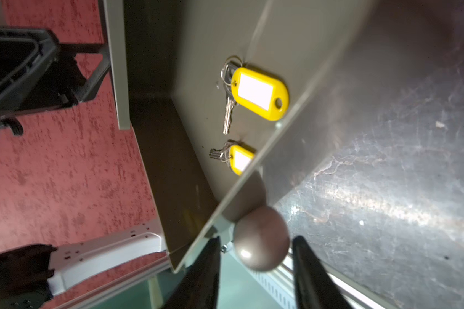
gripper move toward the round knob @ [261, 239] (cm; use signs: + is right and down and forward)	0.3, -1.6, -0.7
